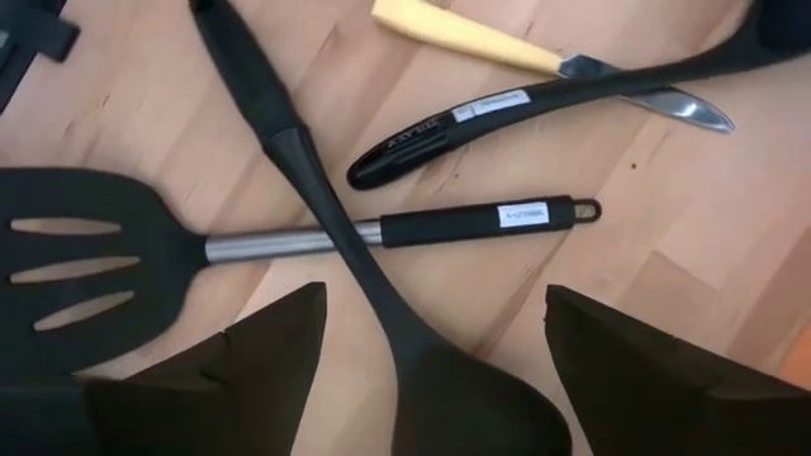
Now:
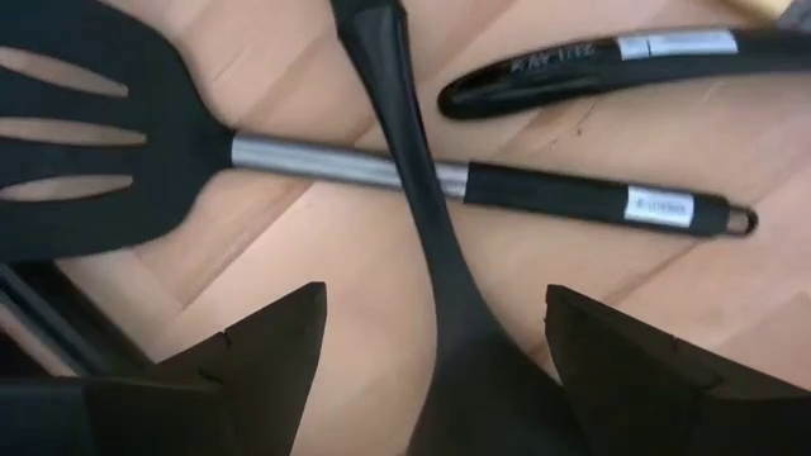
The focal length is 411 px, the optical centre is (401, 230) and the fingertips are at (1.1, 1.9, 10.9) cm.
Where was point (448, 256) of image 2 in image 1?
[383, 291]
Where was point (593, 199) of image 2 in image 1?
[476, 221]
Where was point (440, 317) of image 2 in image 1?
[389, 340]
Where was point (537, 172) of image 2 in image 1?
[433, 211]
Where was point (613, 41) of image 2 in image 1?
[449, 112]
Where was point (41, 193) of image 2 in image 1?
[62, 319]
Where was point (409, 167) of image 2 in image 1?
[337, 231]
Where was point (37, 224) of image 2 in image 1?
[62, 344]
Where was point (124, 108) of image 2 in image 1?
[119, 240]
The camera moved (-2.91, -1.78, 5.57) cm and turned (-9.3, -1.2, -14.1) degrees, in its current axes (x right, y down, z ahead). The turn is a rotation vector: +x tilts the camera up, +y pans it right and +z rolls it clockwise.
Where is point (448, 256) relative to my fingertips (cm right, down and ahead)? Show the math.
In image 1: (383, 291)
Lens distortion: small
Corrected for the turn = (383, 291) rotated by (9.3, 1.2, 14.1) degrees = (386, 219)
Disparity in x = 386 - 448 = -62 px
Pixels from centre = 386 - 401 = -15 px
Depth = (focal length * move right - pixels from centre * move ahead) / disparity = (411 * (-2.91) - (-15) * 5.57) / (-62) = (-1196.01 - (-83.55)) / (-62) = -1112.46 / (-62) = 17.9 cm
Right of the camera = (x - centre x) * depth / focal length = (448 - 401) * 17.9 / 411 = 2.0 cm
Down from the camera = (y - centre y) * depth / focal length = (256 - 230) * 17.9 / 411 = 1.1 cm
Offset = (right, down, depth) - fingertips = (2.0, 1.1, 17.9) - (1.1, 1.9, 10.9) = (0.9, -0.8, 7.0) cm
Between the fingers? no
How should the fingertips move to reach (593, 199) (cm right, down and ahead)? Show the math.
In image 1: (476, 221)
Lens distortion: small
Corrected for the turn = (476, 221) rotated by (9.3, 1.2, 14.1) degrees = (494, 174)
Disparity in x = 494 - 593 = -99 px
Pixels from centre = 494 - 401 = 93 px
Depth = (focal length * move right - pixels from centre * move ahead) / disparity = (411 * (-2.91) - 93 * 5.57) / (-99) = (-1196.01 - 518.01) / (-99) = -1714.02 / (-99) = 17.3 cm
Right of the camera = (x - centre x) * depth / focal length = (593 - 401) * 17.3 / 411 = 8.1 cm
Down from the camera = (y - centre y) * depth / focal length = (199 - 230) * 17.3 / 411 = -1.3 cm
Offset = (right, down, depth) - fingertips = (8.1, -1.3, 17.3) - (1.1, 1.9, 10.9) = (7.0, -3.2, 6.4) cm
Between the fingers? no
